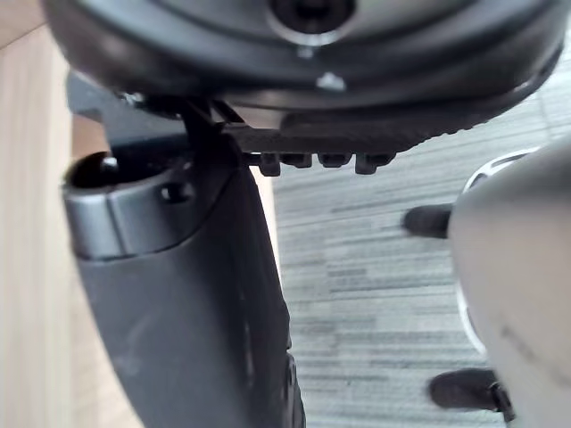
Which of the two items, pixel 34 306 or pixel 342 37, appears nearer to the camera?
pixel 342 37

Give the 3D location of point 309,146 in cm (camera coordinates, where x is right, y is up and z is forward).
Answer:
(0.5, 2.1, 7.8)

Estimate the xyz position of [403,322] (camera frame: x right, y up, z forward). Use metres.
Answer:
(0.241, -0.222, 0.580)

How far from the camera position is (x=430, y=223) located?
1.886ft

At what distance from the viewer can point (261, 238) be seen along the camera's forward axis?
0.224 feet

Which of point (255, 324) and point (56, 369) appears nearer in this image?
point (255, 324)

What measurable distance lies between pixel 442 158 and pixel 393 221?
0.554 ft

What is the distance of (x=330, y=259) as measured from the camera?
2.125 feet

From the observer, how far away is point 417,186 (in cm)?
59.2

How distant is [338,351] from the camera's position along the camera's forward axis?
24.52 inches

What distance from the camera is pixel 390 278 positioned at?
0.597 metres

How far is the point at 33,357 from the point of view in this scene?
282 millimetres

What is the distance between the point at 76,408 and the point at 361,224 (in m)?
0.553

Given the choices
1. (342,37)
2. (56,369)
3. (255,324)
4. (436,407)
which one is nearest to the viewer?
(342,37)

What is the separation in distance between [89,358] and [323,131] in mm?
316

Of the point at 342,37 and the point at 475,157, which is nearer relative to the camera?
the point at 342,37

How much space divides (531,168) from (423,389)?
0.617 metres

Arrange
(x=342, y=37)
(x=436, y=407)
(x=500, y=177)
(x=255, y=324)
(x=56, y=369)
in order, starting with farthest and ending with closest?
1. (x=436, y=407)
2. (x=56, y=369)
3. (x=500, y=177)
4. (x=255, y=324)
5. (x=342, y=37)

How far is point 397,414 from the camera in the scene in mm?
570

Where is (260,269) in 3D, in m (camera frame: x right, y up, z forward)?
(-0.007, -0.012, 0.064)

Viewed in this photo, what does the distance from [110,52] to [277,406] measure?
0.085 metres

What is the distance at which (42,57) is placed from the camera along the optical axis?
0.900 feet

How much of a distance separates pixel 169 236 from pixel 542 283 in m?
0.116
